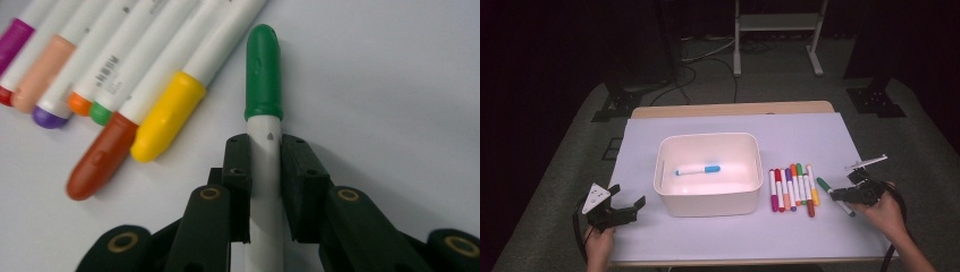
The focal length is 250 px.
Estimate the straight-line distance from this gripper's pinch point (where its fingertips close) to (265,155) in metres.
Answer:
0.02

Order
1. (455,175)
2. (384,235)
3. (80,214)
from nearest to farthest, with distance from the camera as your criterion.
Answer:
(384,235), (455,175), (80,214)

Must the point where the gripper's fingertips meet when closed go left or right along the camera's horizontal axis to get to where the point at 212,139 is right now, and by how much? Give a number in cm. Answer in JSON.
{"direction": "left", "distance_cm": 2.3}

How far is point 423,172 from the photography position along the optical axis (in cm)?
10.7

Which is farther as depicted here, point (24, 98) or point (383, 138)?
point (24, 98)

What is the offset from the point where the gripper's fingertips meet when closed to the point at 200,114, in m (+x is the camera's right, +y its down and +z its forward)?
(-0.030, -0.018, 0.017)

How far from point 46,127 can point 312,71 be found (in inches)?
5.81

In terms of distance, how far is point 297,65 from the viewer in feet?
0.41

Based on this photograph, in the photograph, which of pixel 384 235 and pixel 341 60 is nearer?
pixel 384 235

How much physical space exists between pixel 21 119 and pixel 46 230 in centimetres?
7.0

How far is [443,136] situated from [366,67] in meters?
0.05

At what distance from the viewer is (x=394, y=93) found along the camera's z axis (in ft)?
0.38

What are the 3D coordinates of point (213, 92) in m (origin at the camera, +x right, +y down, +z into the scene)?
(-0.014, -0.023, 0.131)

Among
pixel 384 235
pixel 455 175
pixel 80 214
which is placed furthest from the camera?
pixel 80 214

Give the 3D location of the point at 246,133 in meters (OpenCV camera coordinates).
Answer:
(0.002, -0.001, 0.096)

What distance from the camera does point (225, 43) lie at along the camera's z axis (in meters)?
0.12

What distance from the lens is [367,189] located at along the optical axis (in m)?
0.11

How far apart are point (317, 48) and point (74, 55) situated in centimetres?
13.3

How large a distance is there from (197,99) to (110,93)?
4.6 centimetres

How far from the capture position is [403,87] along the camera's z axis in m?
0.12

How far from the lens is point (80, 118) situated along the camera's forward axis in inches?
5.60

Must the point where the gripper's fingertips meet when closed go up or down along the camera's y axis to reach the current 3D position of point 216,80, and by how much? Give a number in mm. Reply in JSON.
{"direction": "up", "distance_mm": 37}

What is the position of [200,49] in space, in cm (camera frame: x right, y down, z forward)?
(-2.0, -4.3, 12.3)

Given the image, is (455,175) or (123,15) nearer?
(455,175)

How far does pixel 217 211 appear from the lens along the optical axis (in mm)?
61

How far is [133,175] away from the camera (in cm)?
12.9
